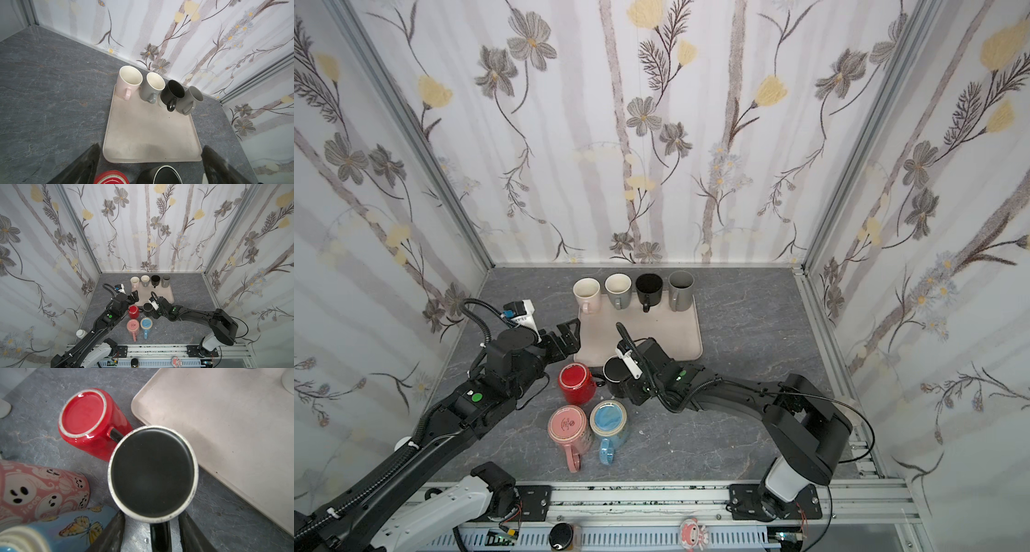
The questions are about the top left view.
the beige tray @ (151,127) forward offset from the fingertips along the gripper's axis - 8.5in
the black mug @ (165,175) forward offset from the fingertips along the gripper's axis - 2.4in
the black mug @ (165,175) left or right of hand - right
